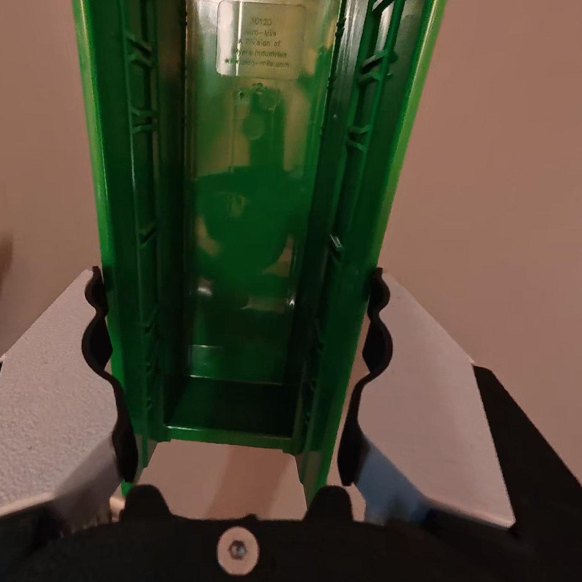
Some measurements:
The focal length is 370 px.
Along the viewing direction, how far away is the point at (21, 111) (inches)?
~8.4 inches

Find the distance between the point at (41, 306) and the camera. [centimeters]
~26.9 centimeters

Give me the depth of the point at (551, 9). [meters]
~0.222 meters

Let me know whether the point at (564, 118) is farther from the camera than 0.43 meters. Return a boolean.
false

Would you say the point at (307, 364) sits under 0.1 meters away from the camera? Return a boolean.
false

